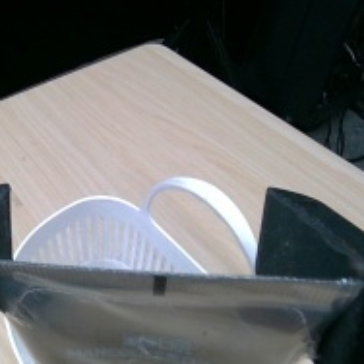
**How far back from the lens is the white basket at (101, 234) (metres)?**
About 0.307 metres.

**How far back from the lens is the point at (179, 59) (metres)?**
About 0.598 metres.

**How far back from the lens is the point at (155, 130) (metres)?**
About 0.489 metres.

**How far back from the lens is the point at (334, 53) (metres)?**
About 1.308 metres.

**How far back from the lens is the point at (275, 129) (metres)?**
About 0.520 metres.

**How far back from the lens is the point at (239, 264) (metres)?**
About 0.383 metres.

